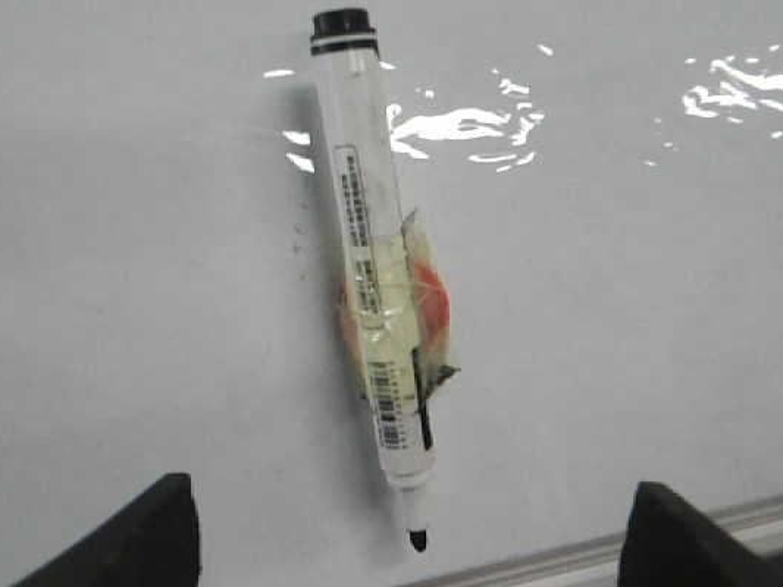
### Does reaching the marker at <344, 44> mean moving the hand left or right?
left

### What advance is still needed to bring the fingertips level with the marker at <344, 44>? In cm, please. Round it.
7

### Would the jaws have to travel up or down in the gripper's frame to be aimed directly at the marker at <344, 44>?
up

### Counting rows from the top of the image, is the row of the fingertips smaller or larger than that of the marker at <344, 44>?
larger

